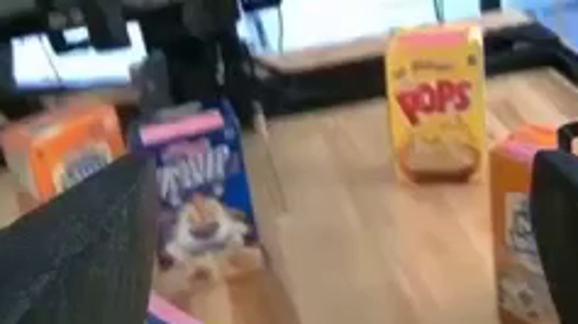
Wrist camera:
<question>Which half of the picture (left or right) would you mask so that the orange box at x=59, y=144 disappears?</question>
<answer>left</answer>
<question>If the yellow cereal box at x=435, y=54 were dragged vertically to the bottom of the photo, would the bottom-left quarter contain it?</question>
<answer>no</answer>
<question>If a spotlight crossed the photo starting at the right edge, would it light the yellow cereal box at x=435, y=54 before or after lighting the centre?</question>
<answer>before</answer>
